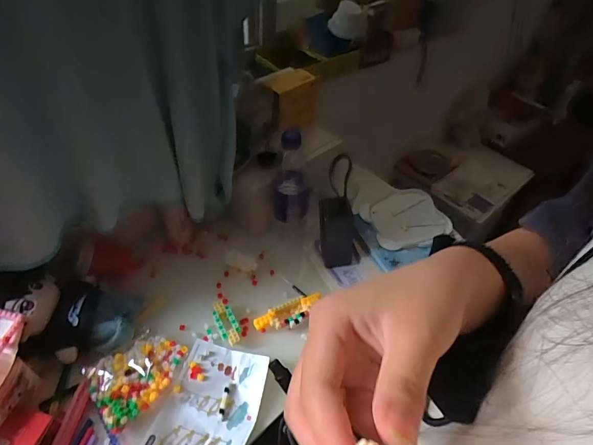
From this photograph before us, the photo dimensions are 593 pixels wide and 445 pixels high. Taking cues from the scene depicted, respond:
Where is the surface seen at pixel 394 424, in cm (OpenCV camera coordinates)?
(3.6, 7.5, 13.9)

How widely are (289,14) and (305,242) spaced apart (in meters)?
0.518

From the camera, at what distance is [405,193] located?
2.503ft

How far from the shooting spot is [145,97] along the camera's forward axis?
0.511 m

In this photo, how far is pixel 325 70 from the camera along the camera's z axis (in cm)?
84.7

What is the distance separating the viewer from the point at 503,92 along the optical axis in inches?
61.46

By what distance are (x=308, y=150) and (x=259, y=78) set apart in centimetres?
15.7

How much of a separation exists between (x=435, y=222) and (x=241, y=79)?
0.437 meters

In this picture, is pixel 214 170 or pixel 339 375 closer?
pixel 339 375

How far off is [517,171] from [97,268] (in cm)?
151.8

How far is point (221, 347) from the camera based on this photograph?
557 millimetres

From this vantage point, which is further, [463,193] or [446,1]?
[463,193]

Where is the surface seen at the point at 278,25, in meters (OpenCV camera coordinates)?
(-0.041, -0.452, 0.861)

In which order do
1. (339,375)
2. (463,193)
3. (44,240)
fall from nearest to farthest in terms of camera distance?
1. (339,375)
2. (44,240)
3. (463,193)

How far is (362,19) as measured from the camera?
31.87 inches

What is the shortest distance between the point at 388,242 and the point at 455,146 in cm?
111.6

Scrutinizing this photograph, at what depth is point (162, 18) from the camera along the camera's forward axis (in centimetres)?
44.9

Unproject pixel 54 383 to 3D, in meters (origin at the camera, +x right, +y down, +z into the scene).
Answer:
(-0.329, 0.218, 0.508)

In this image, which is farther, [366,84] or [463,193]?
[463,193]

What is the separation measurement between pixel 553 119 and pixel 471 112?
0.508m

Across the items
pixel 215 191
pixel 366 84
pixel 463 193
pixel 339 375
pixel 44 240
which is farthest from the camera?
pixel 463 193

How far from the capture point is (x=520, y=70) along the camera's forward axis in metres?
1.617

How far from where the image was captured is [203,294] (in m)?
0.622
